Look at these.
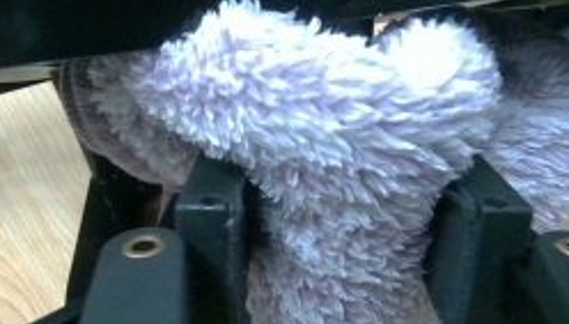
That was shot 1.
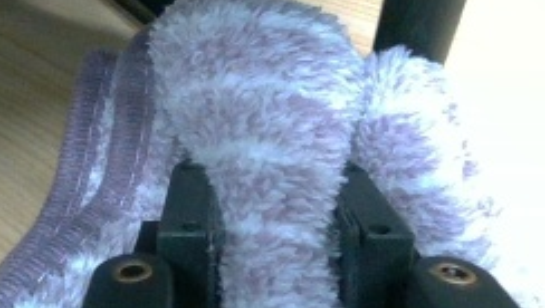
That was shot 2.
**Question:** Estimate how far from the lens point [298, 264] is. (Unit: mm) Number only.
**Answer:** 83

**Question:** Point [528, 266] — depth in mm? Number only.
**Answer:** 100

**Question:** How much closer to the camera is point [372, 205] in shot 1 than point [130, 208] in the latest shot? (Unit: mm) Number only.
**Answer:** 30

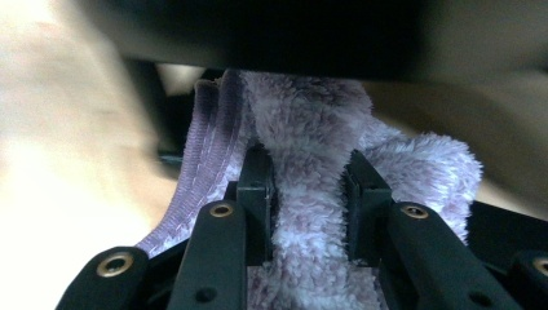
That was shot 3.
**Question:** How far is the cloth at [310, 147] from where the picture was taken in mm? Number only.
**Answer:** 90

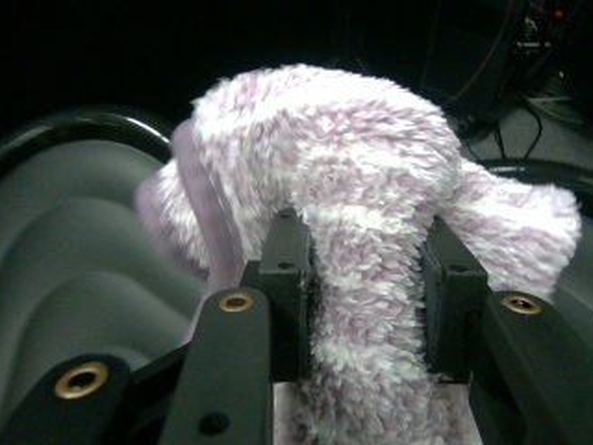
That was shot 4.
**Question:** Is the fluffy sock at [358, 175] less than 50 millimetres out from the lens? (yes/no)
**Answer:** no

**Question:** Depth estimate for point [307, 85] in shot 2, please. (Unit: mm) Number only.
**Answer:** 101

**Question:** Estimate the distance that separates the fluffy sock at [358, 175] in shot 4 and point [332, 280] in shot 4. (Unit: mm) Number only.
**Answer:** 26

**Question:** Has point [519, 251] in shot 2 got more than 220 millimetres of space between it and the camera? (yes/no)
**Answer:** no

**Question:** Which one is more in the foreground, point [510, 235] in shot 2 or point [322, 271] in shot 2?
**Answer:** point [322, 271] in shot 2

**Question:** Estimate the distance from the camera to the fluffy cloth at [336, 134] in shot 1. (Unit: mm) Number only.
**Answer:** 77

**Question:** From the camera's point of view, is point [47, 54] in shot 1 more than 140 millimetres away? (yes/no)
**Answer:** no

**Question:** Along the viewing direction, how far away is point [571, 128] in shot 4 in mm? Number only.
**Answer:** 1511

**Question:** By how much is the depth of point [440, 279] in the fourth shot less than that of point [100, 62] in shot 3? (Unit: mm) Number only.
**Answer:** 91

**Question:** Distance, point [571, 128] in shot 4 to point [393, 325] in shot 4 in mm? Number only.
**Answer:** 1813

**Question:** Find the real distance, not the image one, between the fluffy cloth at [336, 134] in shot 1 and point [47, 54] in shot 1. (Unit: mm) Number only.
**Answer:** 47

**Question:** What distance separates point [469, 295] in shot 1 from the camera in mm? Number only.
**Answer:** 78

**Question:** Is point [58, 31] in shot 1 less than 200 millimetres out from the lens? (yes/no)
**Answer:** yes

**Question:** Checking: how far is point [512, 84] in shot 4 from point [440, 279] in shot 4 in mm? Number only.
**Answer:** 1720

